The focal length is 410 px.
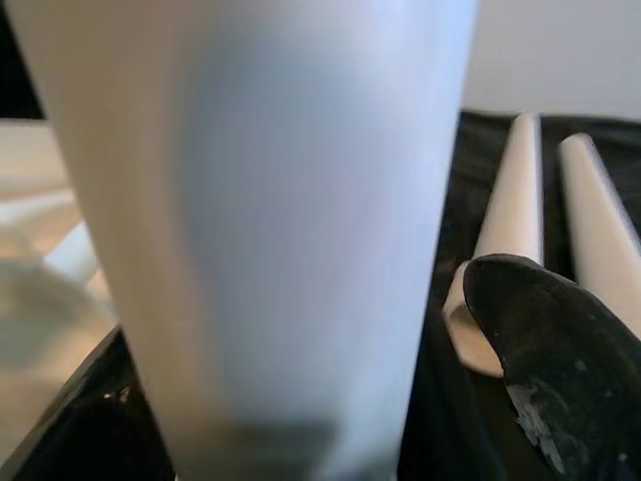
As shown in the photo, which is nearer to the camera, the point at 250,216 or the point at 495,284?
the point at 250,216

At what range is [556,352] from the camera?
0.066 meters

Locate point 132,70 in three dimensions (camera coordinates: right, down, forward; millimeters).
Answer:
(-19, -17, 41)

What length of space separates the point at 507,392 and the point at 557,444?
1.8cm

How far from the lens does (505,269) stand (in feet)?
0.271

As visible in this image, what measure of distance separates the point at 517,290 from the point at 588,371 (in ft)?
0.065

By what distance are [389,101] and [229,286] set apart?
0.094 ft

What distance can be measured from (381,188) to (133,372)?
0.047 m

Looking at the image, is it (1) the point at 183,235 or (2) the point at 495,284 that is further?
(2) the point at 495,284

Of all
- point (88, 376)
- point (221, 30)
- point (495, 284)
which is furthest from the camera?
point (495, 284)

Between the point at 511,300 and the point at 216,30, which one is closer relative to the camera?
the point at 216,30

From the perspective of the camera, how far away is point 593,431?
59mm

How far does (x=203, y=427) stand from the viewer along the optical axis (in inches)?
2.39

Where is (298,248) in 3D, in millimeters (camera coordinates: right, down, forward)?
(-3, 1, 48)

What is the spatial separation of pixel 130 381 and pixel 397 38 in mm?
59

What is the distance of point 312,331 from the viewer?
0.052 meters

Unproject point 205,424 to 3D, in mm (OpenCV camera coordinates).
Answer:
(-17, 28, 60)

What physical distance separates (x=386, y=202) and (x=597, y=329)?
0.134ft

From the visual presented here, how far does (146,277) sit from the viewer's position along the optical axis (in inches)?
2.07

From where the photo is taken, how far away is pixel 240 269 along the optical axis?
4.9 centimetres

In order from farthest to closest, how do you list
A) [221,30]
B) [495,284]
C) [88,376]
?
[495,284] → [88,376] → [221,30]

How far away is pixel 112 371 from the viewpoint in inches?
2.40

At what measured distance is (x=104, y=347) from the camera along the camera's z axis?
2.54 inches
